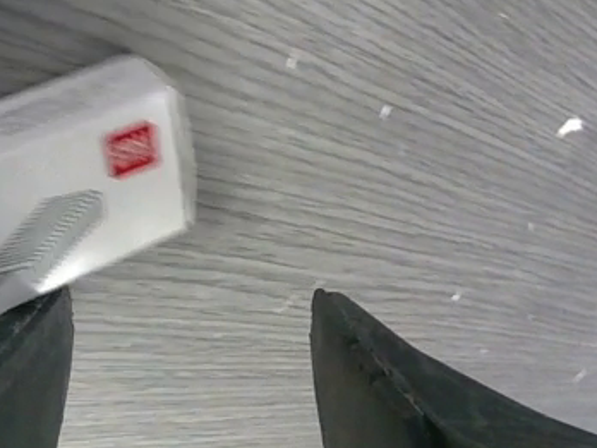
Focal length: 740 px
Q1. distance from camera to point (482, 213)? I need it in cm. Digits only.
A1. 23.0

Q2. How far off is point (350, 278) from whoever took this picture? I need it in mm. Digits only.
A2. 206

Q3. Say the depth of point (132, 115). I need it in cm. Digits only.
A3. 11.3

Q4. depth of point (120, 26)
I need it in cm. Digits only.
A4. 12.0

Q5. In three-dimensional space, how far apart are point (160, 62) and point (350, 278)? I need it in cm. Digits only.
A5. 9.6

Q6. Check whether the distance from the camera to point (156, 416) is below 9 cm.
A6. no

